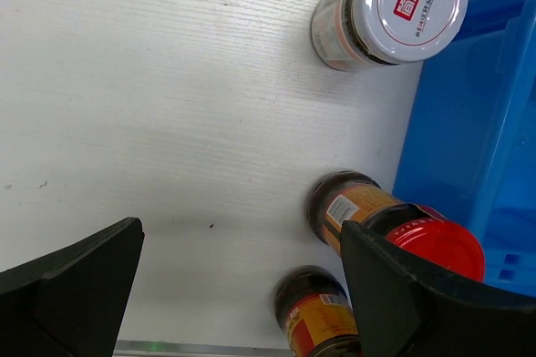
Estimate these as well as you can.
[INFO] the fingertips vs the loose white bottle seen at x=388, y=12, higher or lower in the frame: lower
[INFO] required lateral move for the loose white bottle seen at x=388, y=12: right
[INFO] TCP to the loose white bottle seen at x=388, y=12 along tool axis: 11.0 cm
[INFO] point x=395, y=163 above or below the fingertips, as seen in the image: above
